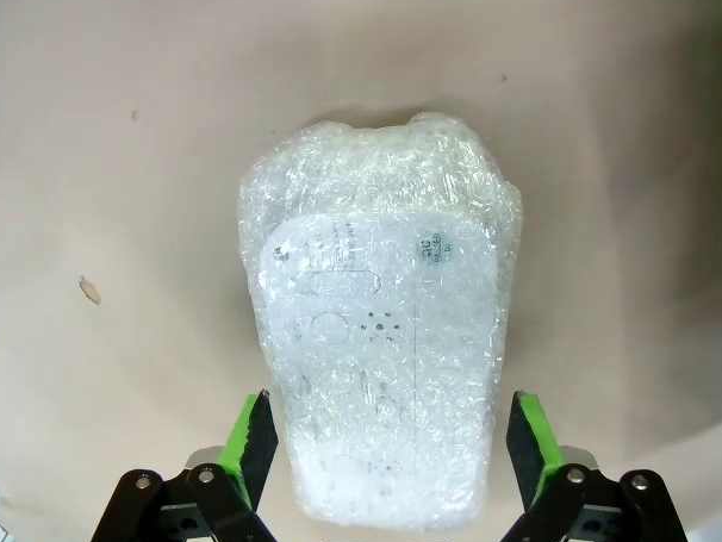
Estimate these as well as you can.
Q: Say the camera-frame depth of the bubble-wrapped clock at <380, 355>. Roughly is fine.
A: approximately 0.13 m
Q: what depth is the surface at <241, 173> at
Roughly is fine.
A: approximately 0.16 m
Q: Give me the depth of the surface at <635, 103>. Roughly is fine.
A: approximately 0.13 m
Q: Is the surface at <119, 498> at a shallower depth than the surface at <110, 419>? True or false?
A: true
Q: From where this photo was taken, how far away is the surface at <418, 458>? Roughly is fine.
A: approximately 0.14 m
